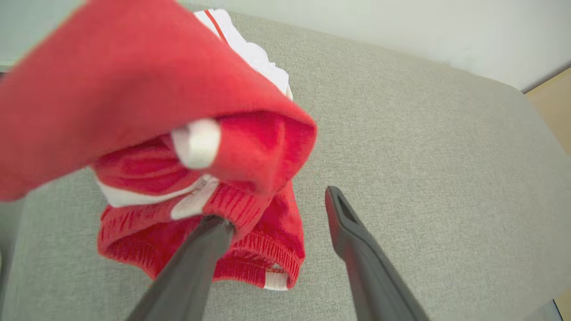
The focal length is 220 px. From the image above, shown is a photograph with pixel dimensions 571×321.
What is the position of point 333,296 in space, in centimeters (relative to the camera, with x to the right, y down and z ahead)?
(4.2, 10.0, 18.1)

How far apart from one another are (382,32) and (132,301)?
623 mm

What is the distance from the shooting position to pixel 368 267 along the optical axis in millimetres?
68

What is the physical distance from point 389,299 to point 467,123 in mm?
403

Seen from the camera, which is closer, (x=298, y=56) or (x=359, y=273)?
(x=359, y=273)

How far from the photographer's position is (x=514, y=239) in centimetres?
25.9

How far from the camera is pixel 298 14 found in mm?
434

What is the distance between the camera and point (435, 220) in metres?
0.24

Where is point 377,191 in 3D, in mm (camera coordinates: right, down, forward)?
(102, 14, 234)

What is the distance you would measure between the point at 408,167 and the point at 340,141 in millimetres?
92

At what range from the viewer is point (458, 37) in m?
0.47

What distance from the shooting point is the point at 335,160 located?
23.5 centimetres

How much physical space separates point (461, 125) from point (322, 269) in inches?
12.80

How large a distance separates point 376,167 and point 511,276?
0.20 metres

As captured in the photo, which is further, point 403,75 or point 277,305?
point 403,75

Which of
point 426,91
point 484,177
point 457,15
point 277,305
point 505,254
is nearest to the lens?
point 277,305

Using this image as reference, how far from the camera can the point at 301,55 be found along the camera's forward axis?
295 mm

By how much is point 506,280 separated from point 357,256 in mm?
290

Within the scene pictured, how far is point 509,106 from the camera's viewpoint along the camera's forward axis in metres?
0.41

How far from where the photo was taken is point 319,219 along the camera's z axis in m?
0.20

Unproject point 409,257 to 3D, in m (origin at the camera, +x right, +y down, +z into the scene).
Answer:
(0.124, 0.078, 0.210)

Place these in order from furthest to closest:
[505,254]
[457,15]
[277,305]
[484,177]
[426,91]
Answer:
[457,15] → [426,91] → [484,177] → [505,254] → [277,305]

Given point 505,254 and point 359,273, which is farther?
point 505,254
